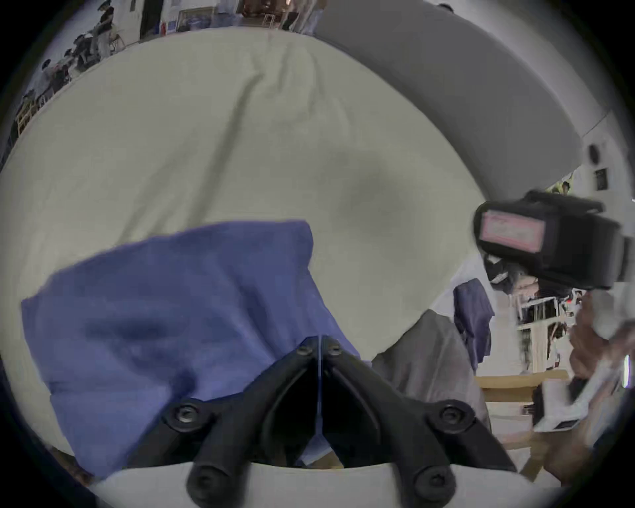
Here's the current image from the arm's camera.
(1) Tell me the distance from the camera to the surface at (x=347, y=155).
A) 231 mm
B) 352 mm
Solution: A
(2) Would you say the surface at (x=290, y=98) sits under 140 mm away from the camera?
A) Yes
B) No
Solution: B
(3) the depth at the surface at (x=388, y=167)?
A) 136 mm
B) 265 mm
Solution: B
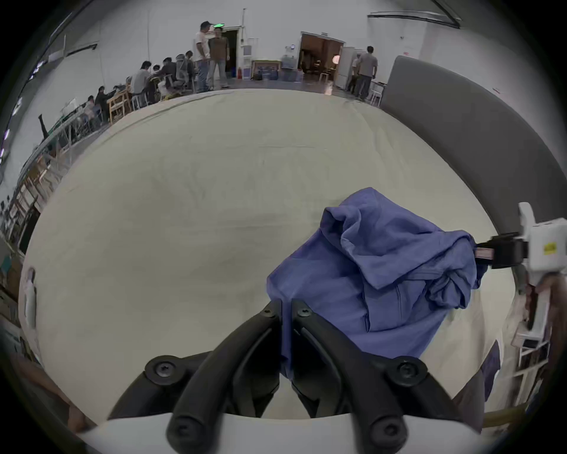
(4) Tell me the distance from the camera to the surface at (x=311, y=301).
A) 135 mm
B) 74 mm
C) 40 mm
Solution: A
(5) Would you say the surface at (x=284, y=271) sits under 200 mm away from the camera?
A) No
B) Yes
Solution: B
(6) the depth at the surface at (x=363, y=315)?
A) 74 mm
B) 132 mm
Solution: B
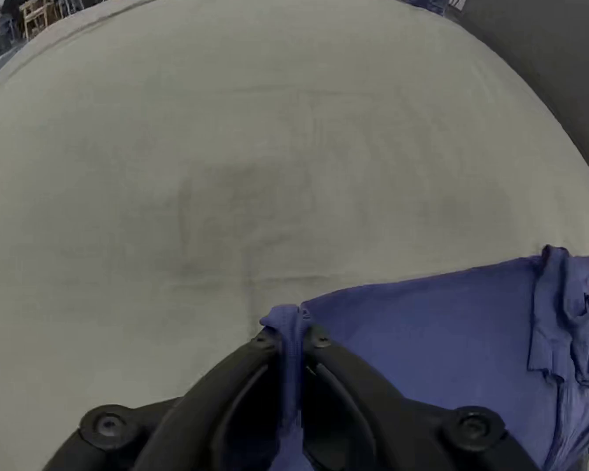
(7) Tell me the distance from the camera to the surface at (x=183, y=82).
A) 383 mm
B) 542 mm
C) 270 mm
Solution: C
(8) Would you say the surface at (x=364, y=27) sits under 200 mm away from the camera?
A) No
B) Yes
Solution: A
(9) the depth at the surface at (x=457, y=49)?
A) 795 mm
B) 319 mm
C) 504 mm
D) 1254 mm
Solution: C
